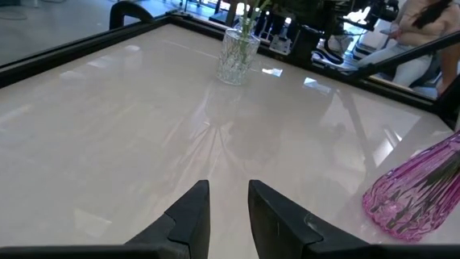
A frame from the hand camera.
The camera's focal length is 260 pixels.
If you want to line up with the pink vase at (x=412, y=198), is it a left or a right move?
Going by the photo, right.
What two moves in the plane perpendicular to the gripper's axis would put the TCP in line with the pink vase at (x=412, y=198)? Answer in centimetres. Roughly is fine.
Shift 20cm right and 8cm down.
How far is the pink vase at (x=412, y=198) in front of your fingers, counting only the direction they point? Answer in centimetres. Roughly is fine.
13cm or so.
